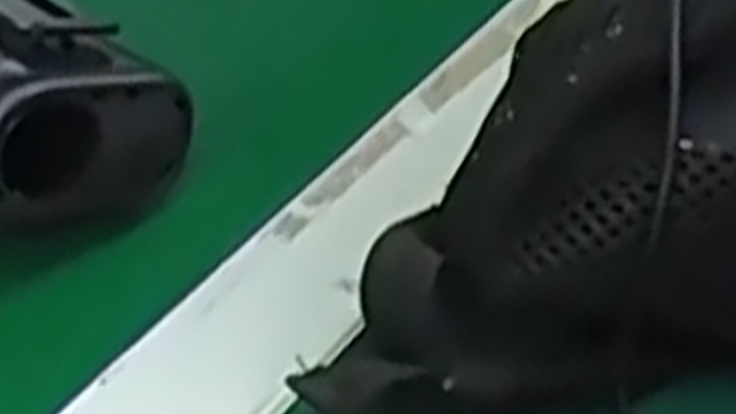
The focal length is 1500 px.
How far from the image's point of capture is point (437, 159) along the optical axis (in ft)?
1.277

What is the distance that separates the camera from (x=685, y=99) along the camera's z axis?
1.020ft

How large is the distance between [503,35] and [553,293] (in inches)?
5.26

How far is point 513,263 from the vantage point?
323 mm

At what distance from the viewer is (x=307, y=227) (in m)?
0.382

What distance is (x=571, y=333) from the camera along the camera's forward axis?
32.5 centimetres

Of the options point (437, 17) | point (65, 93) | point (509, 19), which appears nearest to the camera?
point (65, 93)

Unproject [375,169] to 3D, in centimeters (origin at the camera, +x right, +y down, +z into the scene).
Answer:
(0.2, -1.0, 39.6)

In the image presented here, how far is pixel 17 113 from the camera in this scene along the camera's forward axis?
0.346 metres

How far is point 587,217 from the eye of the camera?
31.8cm

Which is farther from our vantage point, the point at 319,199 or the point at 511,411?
the point at 319,199

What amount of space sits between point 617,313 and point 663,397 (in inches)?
0.87

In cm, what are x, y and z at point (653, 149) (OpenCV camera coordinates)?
(6.0, -1.2, 31.3)

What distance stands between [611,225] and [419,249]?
0.042 metres

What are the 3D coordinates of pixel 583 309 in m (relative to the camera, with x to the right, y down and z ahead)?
(0.047, 0.022, 0.323)

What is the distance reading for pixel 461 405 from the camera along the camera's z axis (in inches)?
12.40

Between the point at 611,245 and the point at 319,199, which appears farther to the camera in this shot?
the point at 319,199

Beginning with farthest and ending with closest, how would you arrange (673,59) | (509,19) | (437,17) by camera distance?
1. (437,17)
2. (509,19)
3. (673,59)

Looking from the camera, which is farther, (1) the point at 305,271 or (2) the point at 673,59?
(1) the point at 305,271

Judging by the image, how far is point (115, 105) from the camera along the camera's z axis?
14.43 inches

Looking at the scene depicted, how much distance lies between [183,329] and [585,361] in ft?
0.312

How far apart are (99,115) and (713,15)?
0.484 ft

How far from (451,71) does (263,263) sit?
0.095m
